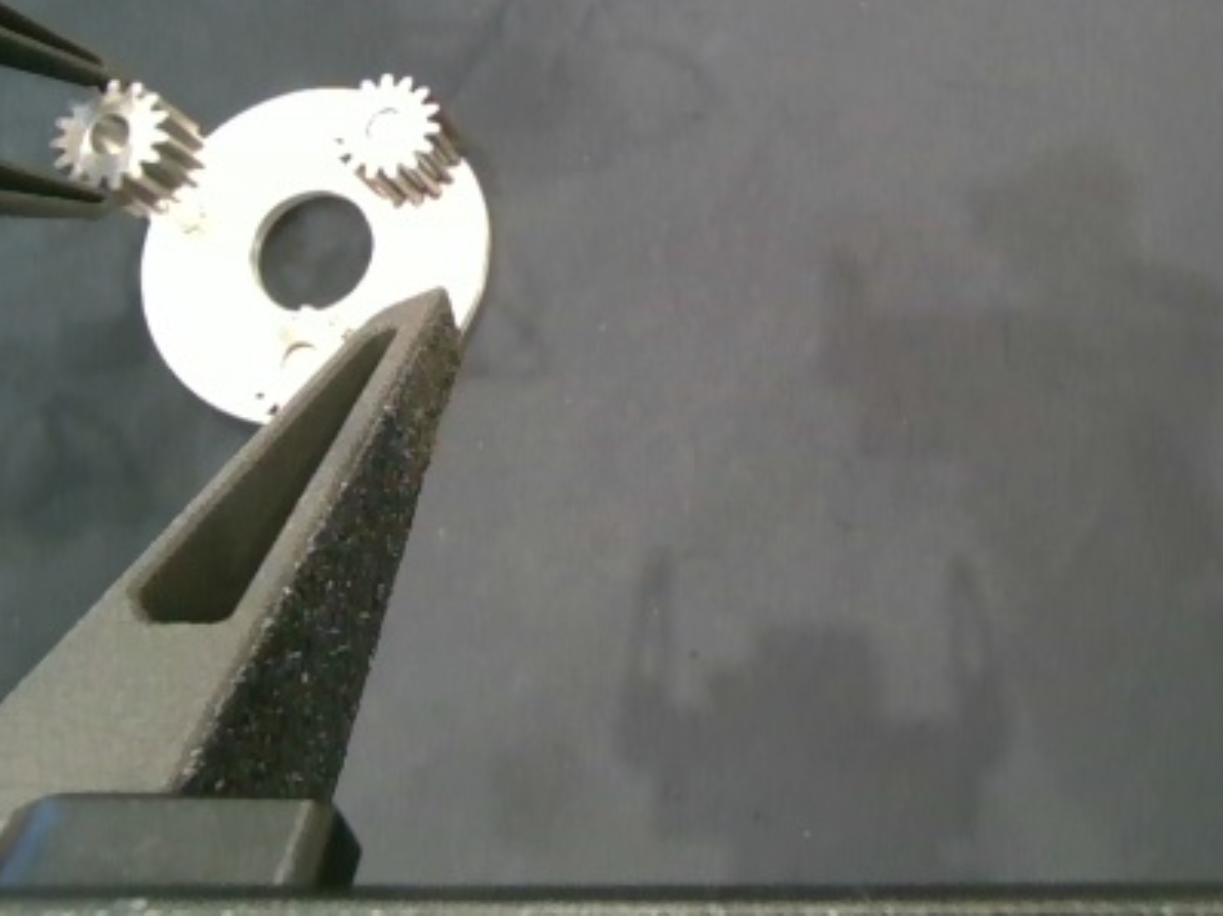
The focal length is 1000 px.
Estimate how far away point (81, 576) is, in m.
0.371
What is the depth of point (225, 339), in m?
0.383
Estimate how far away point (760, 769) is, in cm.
34.3
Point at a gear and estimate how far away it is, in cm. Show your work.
Location: (401, 152)
Edge pixels: (372, 189), (429, 94)
Size in pixels = sqrt((429 - 372)^2 + (189 - 94)^2) = 111 px
Real size: about 4.3 cm
Distance = focal length * real size / size in pixels = 1000 * 4.3 / 111 = 38.7 cm
